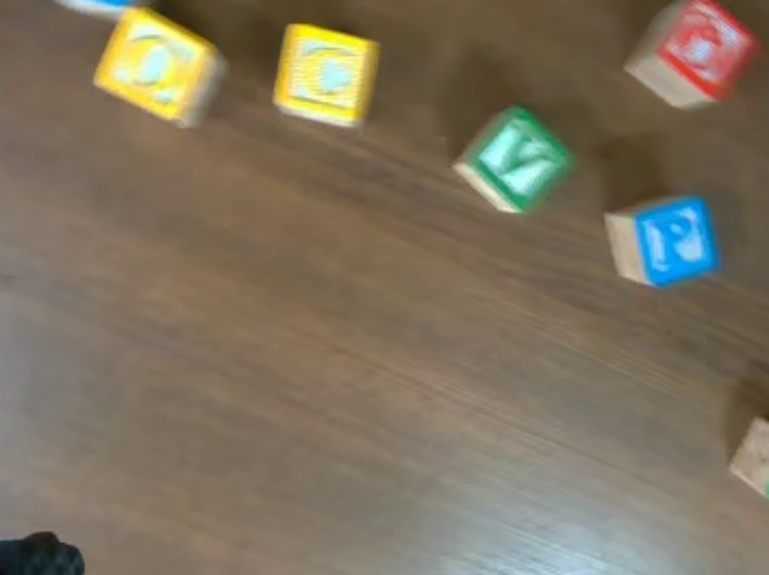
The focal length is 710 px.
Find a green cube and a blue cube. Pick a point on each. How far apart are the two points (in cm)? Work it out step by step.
Green cube: at (518, 159), depth ≈ 27.6 cm
Blue cube: at (661, 235), depth ≈ 28.9 cm
Gap in the image plane ≈ 6.7 cm
Depth gap = 28.9 - 27.6 = 1.3 cm
Total distance = √(gap in the image plane² + depth gap²) = √(6.7² + 1.3²) = 6.8 cm
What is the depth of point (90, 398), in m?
0.30
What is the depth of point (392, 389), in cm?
31.7
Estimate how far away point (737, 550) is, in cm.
35.4
